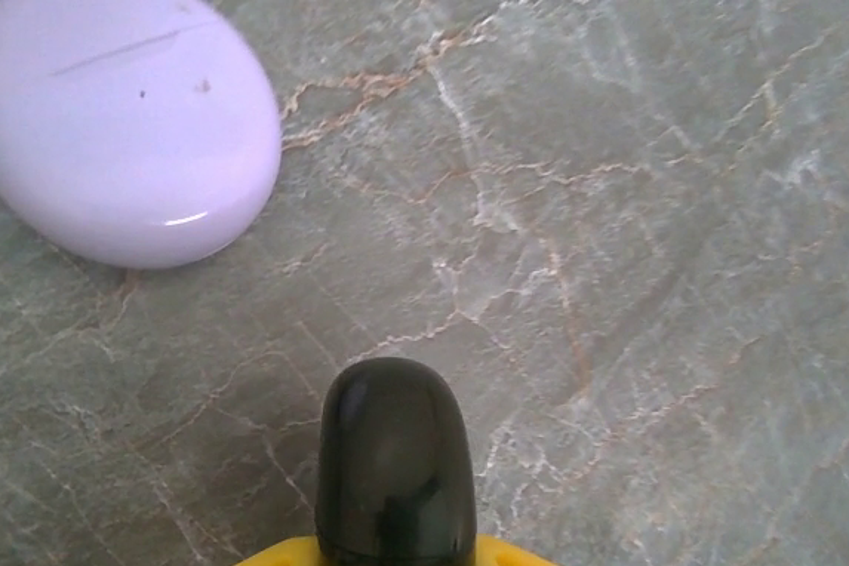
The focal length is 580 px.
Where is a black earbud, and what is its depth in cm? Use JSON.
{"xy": [396, 511], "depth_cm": 6.6}
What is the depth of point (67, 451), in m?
0.10
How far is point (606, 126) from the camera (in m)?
0.17
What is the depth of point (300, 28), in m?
0.13
